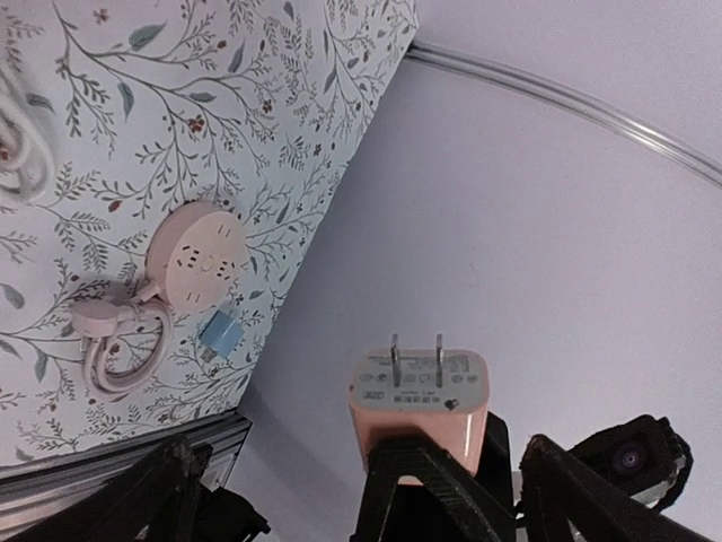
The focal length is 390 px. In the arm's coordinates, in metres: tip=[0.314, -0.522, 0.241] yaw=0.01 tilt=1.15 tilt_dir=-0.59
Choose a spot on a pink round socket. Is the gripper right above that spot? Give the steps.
Pink round socket: at (196, 253)
Where the gripper would land: (3, 195)
Offset right in the picture ≈ 0.086 m
Offset up in the picture ≈ -0.143 m
Picture right, in the arm's axes = (cos(yaw), sin(yaw)) = (cos(0.01), sin(0.01)) = (1.000, 0.010)
Picture up, in the arm's axes = (-sin(yaw), cos(yaw)) = (-0.010, 1.000)
Move = offset right × picture right + offset up × picture up = 0.086 × (1.000, 0.010) + (-0.143) × (-0.010, 1.000) = (0.087, -0.142) m
New position = tip + move = (0.314, -0.522) + (0.087, -0.142) = (0.401, -0.664) m
Length of the move = √(0.087² + (-0.142)²) = 0.167 m
Lined up (within 0.02 m)? 0.167 ≥ 0.02, so no
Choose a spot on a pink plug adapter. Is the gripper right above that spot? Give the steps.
Pink plug adapter: at (414, 392)
Where the gripper would land: (3, 195)
Offset right in the picture ≈ 0.025 m
Offset up in the picture ≈ 0.002 m
Picture right, in the arm's axes = (cos(yaw), sin(yaw)) = (cos(0.01), sin(0.01)) = (1.000, 0.010)
Picture up, in the arm's axes = (-sin(yaw), cos(yaw)) = (-0.010, 1.000)
Move = offset right × picture right + offset up × picture up = 0.025 × (1.000, 0.010) + 0.002 × (-0.010, 1.000) = (0.025, 0.002) m
New position = tip + move = (0.314, -0.522) + (0.025, 0.002) = (0.339, -0.520) m
Length of the move = √(0.025² + 0.002²) = 0.025 m
Lined up (within 0.02 m)? 0.025 ≥ 0.02, so no
